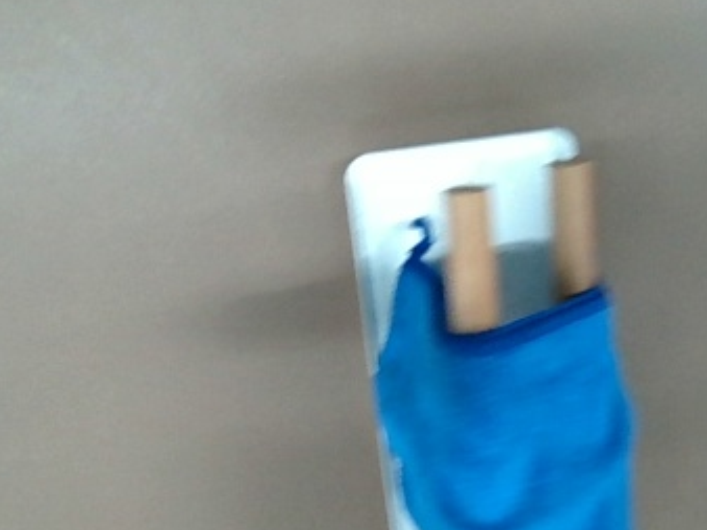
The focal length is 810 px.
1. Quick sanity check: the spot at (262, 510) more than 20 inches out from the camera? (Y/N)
N
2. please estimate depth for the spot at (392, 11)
roughly 14.9 inches
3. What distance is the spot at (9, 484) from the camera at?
roughly 16.6 inches
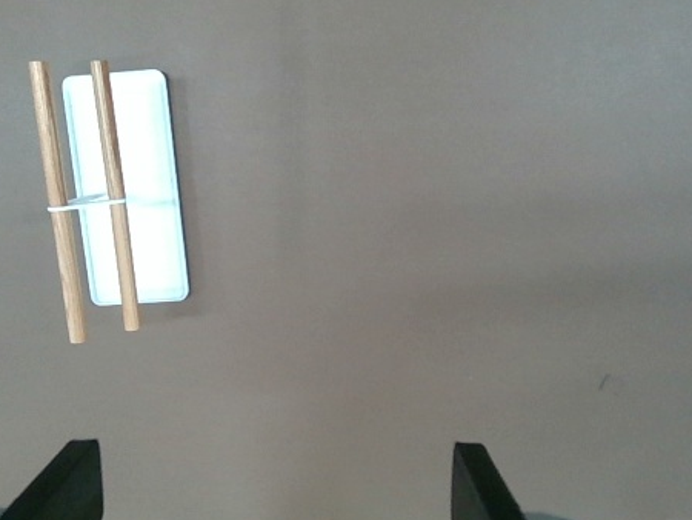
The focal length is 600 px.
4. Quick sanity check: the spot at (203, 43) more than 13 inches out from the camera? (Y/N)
Y
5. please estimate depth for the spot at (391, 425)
roughly 26.5 inches
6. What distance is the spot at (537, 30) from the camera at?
roughly 23.6 inches
